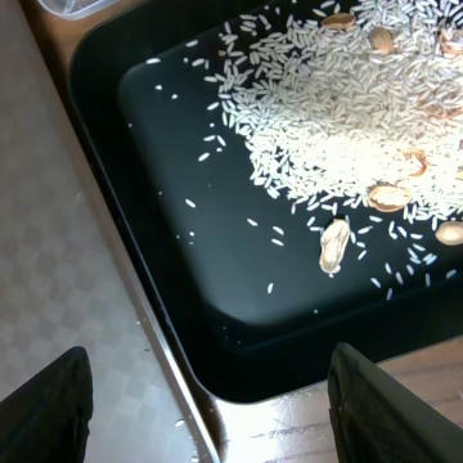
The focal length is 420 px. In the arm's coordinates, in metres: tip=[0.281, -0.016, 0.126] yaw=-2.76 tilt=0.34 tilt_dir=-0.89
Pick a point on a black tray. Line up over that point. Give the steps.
Black tray: at (259, 336)
Spot straight below the gripper: (229, 268)
Gap right in the image ≈ 0.017 m
Gap up in the image ≈ -0.038 m
Image right, in the arm's axes = (cos(yaw), sin(yaw)) = (cos(-2.76), sin(-2.76)) = (-0.928, -0.372)
Image up, in the arm's axes = (-sin(yaw), cos(yaw)) = (0.372, -0.928)
Move = gap right × image right + gap up × image up = 0.017 × (-0.928, -0.372) + (-0.038) × (0.372, -0.928) = (-0.030, 0.029) m
New position = tip + move = (0.281, -0.016) + (-0.030, 0.029) = (0.251, 0.013) m
Length of the move = √((-0.030)² + 0.029²) = 0.042 m
Lined up before the move (within 0.02 m)? 0.042 ≥ 0.02, so no
